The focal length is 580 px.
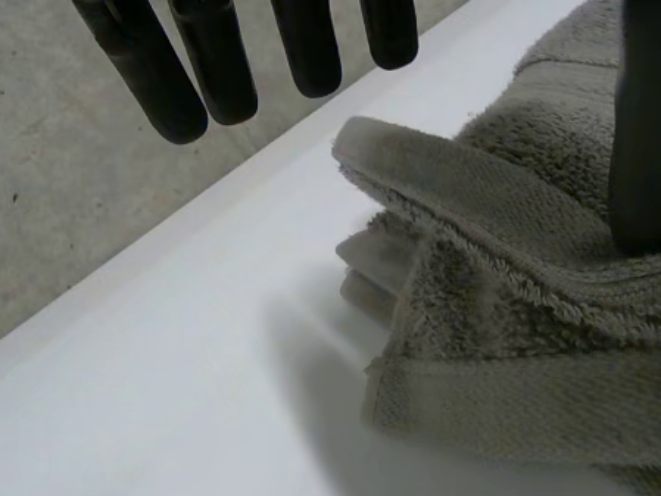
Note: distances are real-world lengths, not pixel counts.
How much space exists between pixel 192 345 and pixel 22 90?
394 mm

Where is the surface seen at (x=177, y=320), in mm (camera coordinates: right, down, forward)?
(-83, 39, 325)

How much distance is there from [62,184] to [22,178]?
3.4cm

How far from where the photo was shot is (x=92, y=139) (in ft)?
1.898

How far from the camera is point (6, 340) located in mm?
561

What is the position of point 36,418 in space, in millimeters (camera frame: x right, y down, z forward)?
(-154, 89, 321)

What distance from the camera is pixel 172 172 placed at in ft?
1.999

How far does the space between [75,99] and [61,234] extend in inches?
5.21

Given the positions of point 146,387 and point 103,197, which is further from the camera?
point 103,197

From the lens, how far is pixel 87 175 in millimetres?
584

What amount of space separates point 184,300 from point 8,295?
331mm

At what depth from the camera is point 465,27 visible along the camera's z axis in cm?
57.7

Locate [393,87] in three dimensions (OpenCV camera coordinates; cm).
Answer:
(6.0, -15.1, 53.3)

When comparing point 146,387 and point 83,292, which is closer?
point 146,387

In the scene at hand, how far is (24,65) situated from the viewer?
547 millimetres

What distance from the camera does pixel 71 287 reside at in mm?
600

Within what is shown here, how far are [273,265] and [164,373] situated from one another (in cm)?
7.6

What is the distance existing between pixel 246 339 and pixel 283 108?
1.377 ft

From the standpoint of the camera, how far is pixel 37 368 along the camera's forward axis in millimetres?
401

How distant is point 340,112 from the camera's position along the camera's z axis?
1.815 ft
